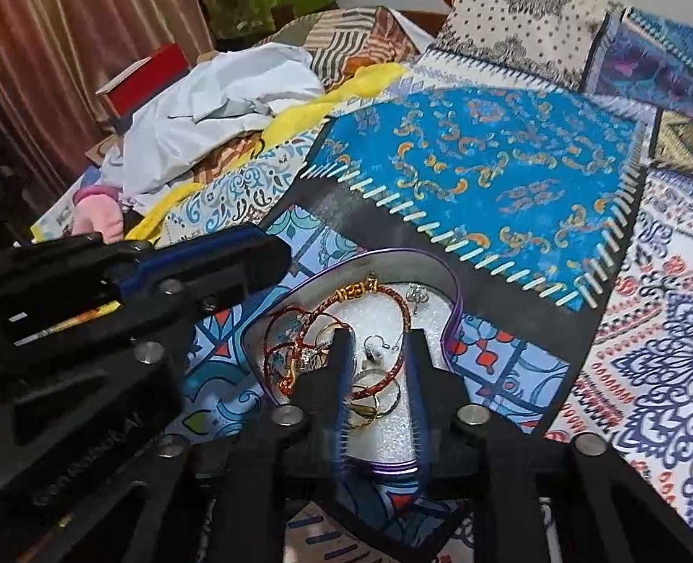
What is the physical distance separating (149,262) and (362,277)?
104 millimetres

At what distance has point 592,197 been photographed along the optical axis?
0.658 ft

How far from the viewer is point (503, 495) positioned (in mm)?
56

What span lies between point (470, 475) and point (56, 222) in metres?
0.969

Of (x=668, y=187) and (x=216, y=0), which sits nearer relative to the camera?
(x=668, y=187)

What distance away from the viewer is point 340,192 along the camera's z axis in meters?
0.237

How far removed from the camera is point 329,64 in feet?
2.636

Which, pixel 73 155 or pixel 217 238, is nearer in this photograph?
pixel 217 238

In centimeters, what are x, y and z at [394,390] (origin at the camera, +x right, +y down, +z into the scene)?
(1.9, 4.5, 15.3)

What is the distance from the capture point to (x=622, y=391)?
0.129 meters

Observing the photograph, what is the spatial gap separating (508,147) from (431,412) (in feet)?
0.741

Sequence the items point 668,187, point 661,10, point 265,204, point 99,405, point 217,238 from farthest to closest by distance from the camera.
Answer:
point 661,10
point 265,204
point 668,187
point 217,238
point 99,405

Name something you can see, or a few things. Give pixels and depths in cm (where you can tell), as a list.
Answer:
- red box [146, 77]: 88.4 cm
- red cord bracelet [404, 312]
- patchwork bedspread [496, 161]: 23.8 cm
- small silver ring [374, 349]
- heart-shaped purple box [451, 300]: 16.6 cm

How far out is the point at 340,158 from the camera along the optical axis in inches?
9.85

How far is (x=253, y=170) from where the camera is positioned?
0.951ft

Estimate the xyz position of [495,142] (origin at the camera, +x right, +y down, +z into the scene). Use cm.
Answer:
(10.6, -9.8, 24.4)

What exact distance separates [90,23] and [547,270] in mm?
1820

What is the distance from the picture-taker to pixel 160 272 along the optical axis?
0.357 feet
